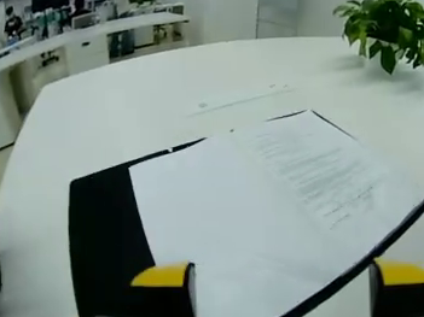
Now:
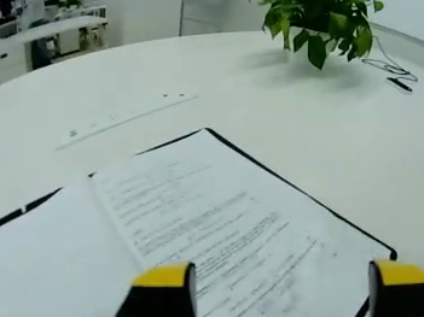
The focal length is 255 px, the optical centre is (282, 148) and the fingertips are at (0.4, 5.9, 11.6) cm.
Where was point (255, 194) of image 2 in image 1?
[347, 150]
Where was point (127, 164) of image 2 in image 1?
[258, 126]
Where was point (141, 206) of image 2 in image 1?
[274, 149]
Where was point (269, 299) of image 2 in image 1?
[357, 202]
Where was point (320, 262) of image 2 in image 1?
[387, 188]
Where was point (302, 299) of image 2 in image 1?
[376, 205]
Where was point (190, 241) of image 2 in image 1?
[307, 170]
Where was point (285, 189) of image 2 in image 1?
[365, 150]
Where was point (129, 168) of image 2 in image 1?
[260, 128]
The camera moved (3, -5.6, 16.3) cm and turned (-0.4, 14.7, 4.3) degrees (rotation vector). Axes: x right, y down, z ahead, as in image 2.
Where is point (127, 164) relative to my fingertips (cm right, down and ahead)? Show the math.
Same point in image 1: (258, 126)
Lens distortion: too large to triangulate
Depth by eye ≈ 27.5 cm
Right of the camera ≈ -19.2 cm
Down from the camera ≈ 2.0 cm
Offset = (right, down, depth) - fingertips = (-19.2, 2.0, 27.5) - (0.4, 5.9, 11.6) = (-19.6, -3.9, 15.9) cm
Between the fingers? no
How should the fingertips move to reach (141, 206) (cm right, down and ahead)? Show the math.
Same point in image 1: (274, 149)
Lens distortion: too large to triangulate
Depth by eye ≈ 22.9 cm
Right of the camera ≈ -14.4 cm
Down from the camera ≈ 6.0 cm
Offset = (right, down, depth) - fingertips = (-14.4, 6.0, 22.9) - (0.4, 5.9, 11.6) = (-14.8, 0.1, 11.3) cm
Between the fingers? no
